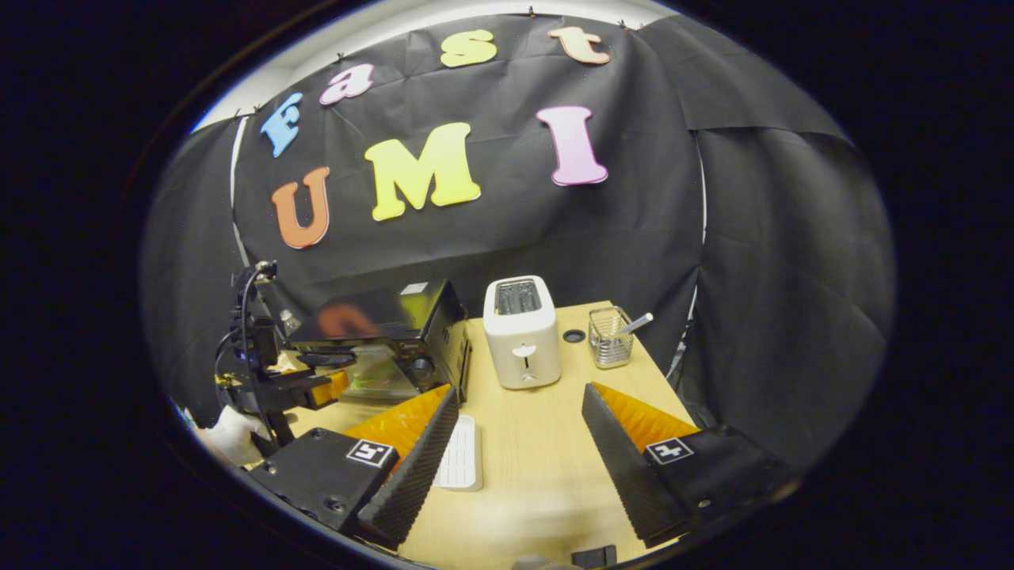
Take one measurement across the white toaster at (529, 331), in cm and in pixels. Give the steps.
Actual span ~ 11.5 cm
Opposite edges: (486, 338), (558, 328)
Span in pixels = sqrt((558 - 486)**2 + (338 - 328)**2) = 73 px
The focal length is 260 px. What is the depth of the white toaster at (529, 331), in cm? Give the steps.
Depth = focal length * actual span / span in pixels = 260 * 11.5 / 73 = 41.0 cm
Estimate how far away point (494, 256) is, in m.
0.73
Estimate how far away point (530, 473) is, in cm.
27.0
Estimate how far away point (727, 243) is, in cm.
54.7
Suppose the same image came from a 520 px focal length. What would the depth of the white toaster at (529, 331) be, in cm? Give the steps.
Depth = focal length * actual span / span in pixels = 520 * 11.5 / 73 = 81.9 cm
